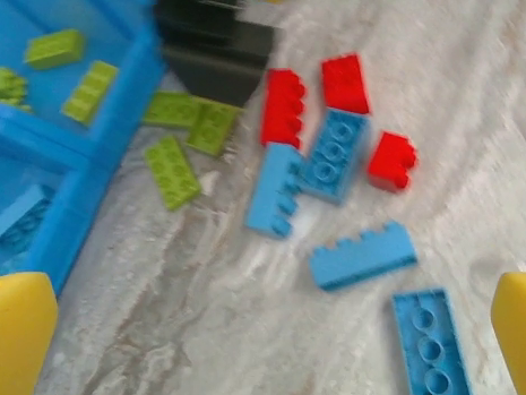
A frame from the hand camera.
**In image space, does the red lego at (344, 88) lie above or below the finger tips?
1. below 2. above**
2

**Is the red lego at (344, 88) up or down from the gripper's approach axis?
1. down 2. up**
1

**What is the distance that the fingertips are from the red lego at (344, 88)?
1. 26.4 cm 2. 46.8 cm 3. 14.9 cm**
1

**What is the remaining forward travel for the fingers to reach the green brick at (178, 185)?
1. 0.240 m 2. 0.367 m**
1

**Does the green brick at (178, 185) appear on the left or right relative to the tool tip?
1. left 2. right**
1

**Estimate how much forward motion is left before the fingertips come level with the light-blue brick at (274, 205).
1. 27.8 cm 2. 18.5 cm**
2

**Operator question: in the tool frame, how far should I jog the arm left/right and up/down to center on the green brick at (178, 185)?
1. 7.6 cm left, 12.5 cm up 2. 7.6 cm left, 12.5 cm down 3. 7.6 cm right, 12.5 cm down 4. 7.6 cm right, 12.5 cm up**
2

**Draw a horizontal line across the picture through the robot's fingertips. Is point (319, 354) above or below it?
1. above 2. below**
2

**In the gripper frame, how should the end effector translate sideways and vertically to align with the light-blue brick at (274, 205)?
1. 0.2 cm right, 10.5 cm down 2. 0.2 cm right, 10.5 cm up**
1

